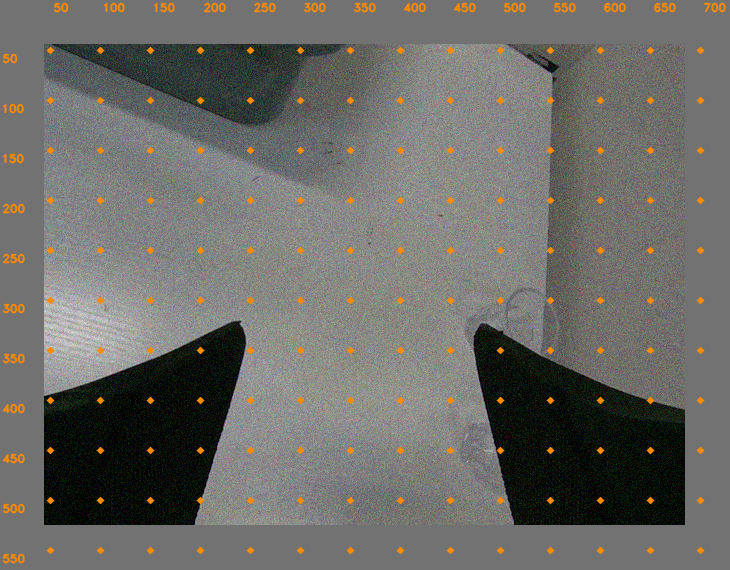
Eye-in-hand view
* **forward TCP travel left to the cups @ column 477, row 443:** 43 millimeters
